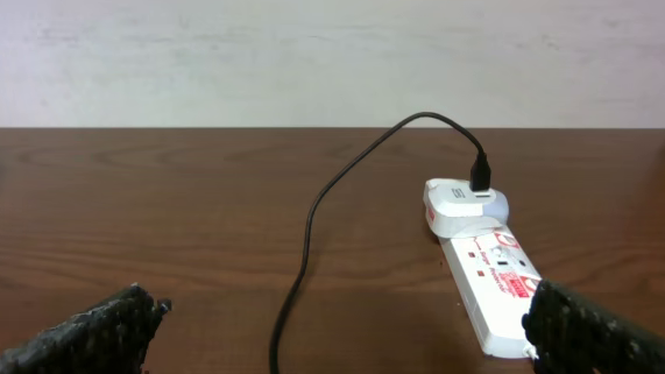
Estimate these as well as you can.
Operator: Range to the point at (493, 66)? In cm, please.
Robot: 57.2 cm.
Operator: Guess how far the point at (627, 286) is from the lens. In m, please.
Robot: 0.330 m, roughly.
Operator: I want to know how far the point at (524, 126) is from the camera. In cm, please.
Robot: Maybe 62.2 cm.
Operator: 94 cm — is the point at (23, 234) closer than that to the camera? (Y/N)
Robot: Y
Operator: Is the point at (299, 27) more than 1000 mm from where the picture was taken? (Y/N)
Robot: N
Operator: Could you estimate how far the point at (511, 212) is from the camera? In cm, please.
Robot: That's 42.4 cm.
